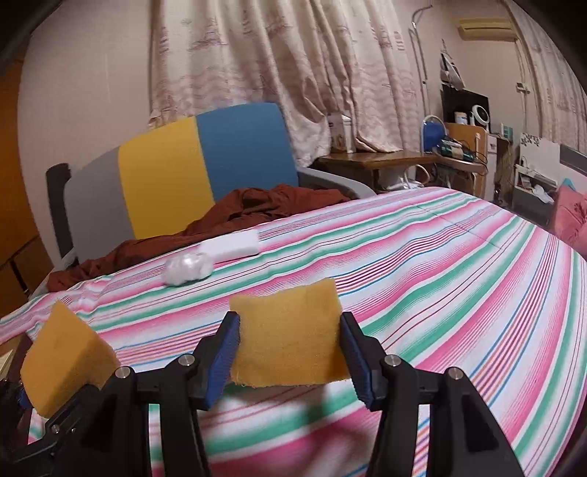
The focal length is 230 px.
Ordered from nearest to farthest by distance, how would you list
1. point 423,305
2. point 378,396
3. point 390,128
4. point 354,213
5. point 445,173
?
1. point 378,396
2. point 423,305
3. point 354,213
4. point 390,128
5. point 445,173

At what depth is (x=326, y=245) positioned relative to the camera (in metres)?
0.33

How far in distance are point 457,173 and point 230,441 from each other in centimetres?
198.1

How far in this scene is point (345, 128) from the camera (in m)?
1.01

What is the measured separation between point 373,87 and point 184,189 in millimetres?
1180

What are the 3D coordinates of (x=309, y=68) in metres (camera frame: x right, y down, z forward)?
(0.108, -0.943, 0.833)

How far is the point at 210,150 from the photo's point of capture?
0.82 metres

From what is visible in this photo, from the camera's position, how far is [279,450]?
10.5 centimetres

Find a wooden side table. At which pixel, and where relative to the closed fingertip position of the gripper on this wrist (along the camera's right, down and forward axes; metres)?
(385, 161), offset (0.407, -0.436, 0.695)

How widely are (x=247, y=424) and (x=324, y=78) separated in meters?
1.30

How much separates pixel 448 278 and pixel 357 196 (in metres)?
0.42

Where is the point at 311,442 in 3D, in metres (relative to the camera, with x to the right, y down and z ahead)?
(0.015, 0.120, 0.107)

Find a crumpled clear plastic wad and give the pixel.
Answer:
(187, 269)

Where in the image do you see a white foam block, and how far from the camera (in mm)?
(230,246), 333 mm

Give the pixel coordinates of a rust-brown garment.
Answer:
(227, 220)

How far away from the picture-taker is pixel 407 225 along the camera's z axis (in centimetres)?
34.2

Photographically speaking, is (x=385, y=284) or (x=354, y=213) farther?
(x=354, y=213)

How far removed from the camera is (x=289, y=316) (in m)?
0.11

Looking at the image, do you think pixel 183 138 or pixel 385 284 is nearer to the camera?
pixel 385 284

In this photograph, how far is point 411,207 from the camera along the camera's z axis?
0.41 metres

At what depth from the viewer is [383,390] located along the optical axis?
6.2cm
